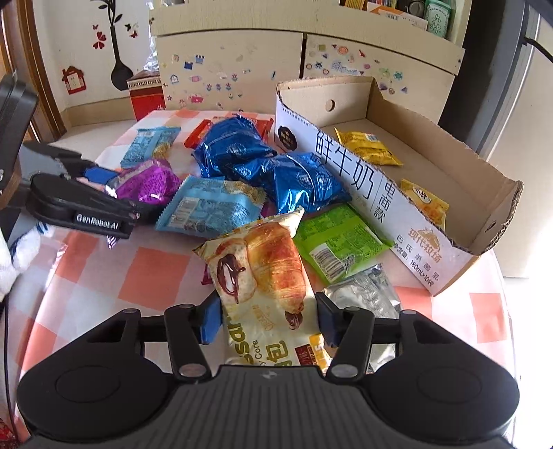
Point to the checked desk, then give the depth in mm.
<152, 276>, 207 mm
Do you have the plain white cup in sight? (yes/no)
No
Does the photo show a cardboard box? (yes/no)
Yes
Say the depth of pixel <189, 174>. Use mm.
Roughly 293 mm
